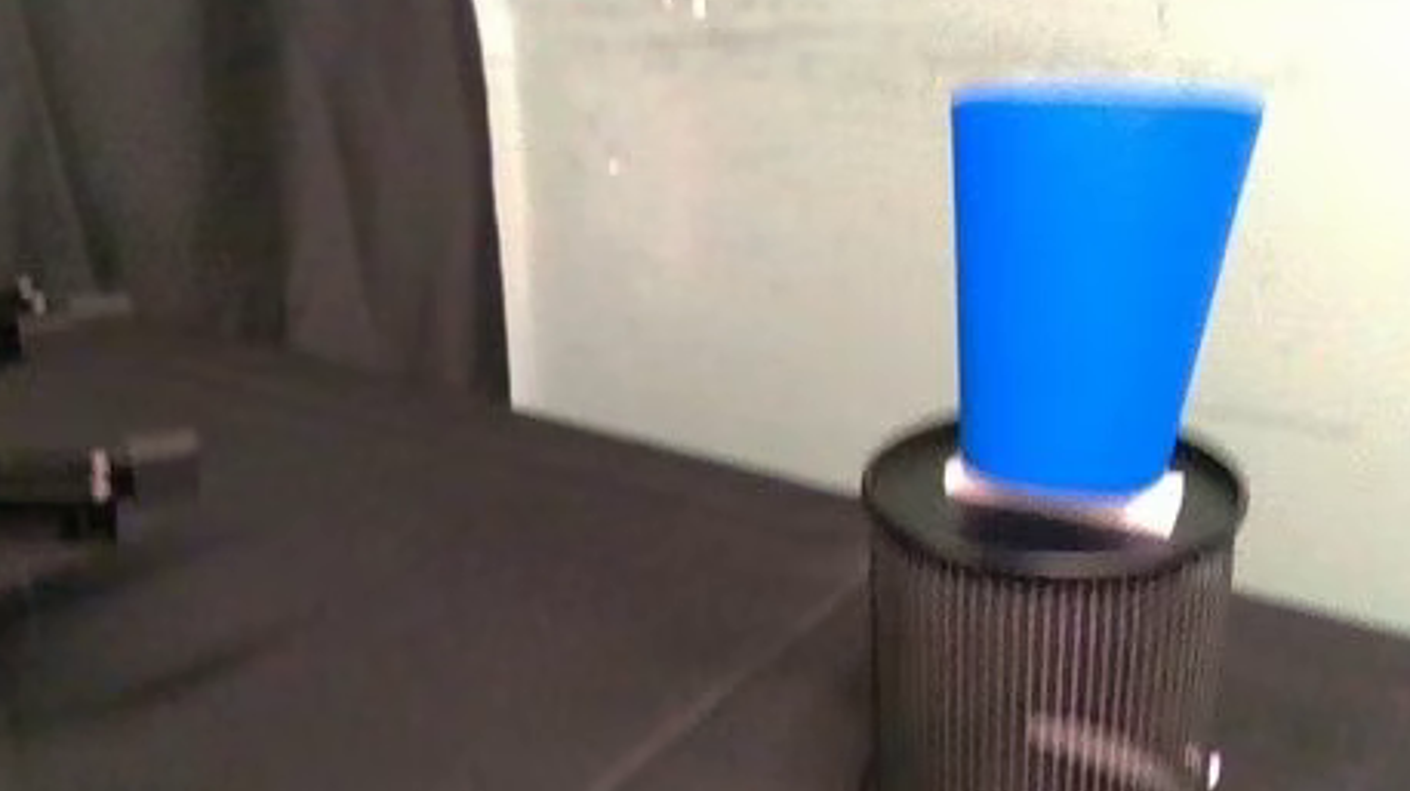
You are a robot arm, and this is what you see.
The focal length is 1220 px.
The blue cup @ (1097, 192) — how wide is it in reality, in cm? ~5.0 cm
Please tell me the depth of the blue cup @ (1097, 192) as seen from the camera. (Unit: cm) ~23.4 cm
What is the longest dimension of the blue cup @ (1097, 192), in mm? ~82 mm
